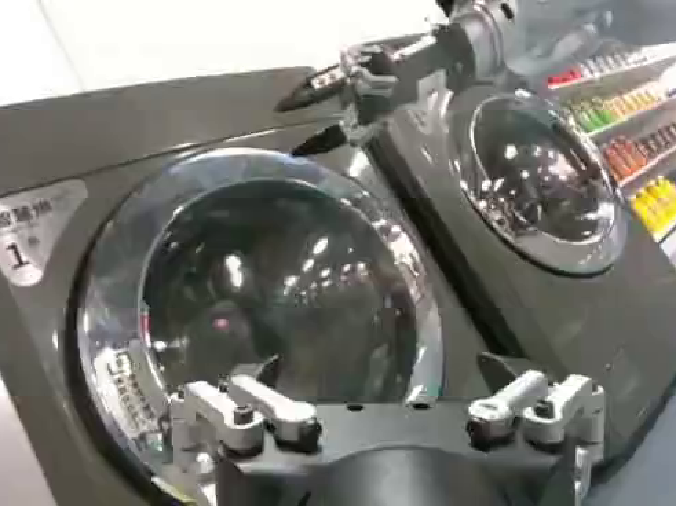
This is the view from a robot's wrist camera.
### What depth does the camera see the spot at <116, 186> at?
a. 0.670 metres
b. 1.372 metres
a

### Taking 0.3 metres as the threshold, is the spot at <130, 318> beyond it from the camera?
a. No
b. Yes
b

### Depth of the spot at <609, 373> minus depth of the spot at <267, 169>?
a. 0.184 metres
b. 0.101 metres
a

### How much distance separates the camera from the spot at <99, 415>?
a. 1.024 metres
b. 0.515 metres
b

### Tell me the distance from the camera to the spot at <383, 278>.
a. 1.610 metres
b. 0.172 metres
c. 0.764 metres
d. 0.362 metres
c

